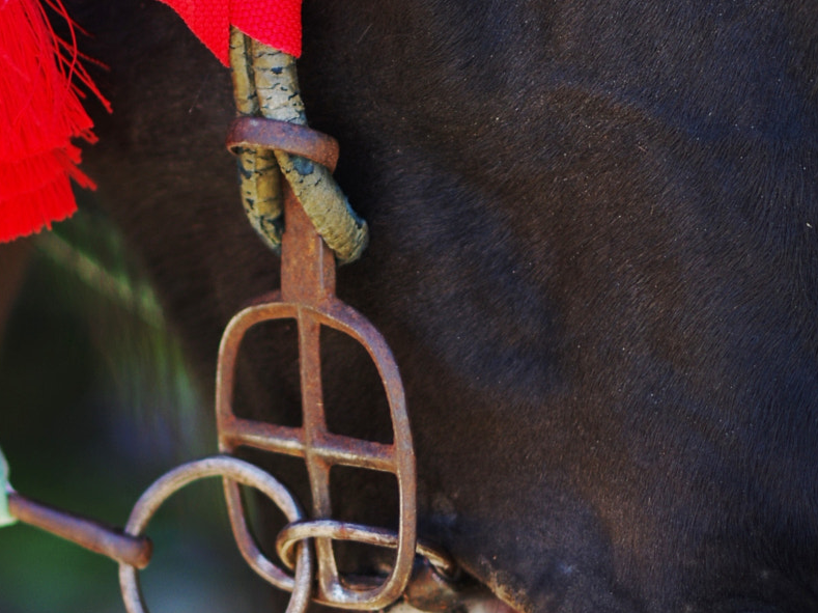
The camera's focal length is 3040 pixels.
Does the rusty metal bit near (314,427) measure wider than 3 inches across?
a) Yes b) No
b
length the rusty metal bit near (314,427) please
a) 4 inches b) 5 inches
b
